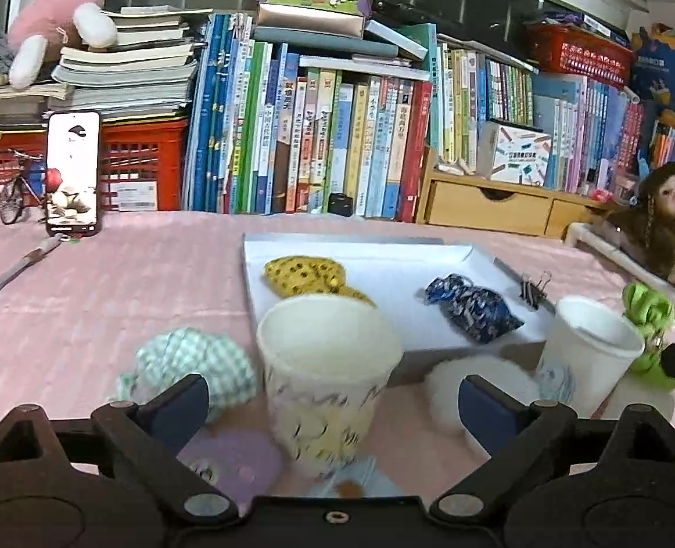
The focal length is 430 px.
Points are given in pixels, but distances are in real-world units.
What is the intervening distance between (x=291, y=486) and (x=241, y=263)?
28.4 centimetres

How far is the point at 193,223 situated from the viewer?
0.557m

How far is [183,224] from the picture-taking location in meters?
0.547

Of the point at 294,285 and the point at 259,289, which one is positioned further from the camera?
the point at 259,289

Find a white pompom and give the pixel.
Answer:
(503, 376)

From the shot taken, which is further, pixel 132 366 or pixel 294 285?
pixel 294 285

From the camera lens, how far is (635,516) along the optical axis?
0.046 m

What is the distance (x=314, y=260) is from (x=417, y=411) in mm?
173

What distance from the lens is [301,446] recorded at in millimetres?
215

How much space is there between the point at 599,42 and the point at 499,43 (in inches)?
8.47

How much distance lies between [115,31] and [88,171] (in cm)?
19.5

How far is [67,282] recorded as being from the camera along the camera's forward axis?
377 mm

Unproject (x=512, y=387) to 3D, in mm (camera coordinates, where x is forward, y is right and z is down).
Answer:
(268, 117, 76)

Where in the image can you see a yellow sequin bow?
(304,274)

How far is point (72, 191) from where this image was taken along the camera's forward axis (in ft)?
1.538

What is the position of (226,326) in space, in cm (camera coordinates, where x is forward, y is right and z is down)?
(35.4, -9.3, 4.4)

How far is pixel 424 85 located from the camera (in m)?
0.588

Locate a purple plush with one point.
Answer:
(235, 455)

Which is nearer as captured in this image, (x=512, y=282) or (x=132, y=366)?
(x=132, y=366)

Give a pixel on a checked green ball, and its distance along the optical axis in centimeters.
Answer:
(188, 356), 23.0 centimeters

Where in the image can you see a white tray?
(369, 252)

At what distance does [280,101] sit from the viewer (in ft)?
1.915

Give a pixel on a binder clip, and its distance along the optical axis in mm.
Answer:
(534,289), 433 mm
